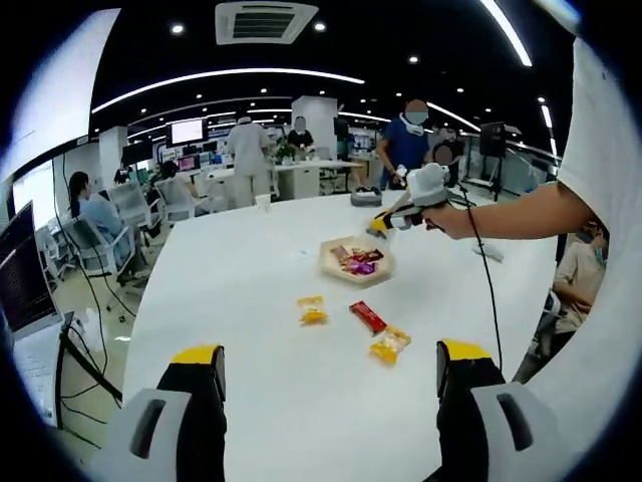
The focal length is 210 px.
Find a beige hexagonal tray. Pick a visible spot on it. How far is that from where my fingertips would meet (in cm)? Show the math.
Where the fingertips would meet: pixel (322, 328), depth ≈ 12.4 cm
Beige hexagonal tray: pixel (328, 263), depth ≈ 56.0 cm
Forward = object depth − fingertip depth = 56.0 − 12.4 = 43.6 cm
Right of the fingertips ≈ 0.7 cm
Down from the fingertips ≈ -0.6 cm
Straight-line distance = √(forward² + right² + down²) = √(43.6² + 0.7² + (-0.6)²) = 43.6 cm
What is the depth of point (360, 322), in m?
0.383
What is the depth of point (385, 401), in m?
0.237
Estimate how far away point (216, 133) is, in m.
5.126
